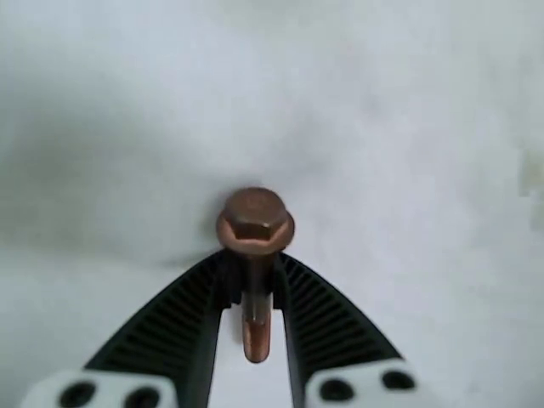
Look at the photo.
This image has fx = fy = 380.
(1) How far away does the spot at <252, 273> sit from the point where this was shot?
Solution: 12.2 cm
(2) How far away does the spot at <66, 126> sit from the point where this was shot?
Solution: 10.8 cm
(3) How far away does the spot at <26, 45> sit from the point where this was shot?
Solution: 9.6 cm
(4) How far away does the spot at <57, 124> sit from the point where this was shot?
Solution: 10.8 cm
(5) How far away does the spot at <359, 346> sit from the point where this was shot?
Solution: 8.8 cm
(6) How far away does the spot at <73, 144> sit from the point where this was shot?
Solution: 11.1 cm
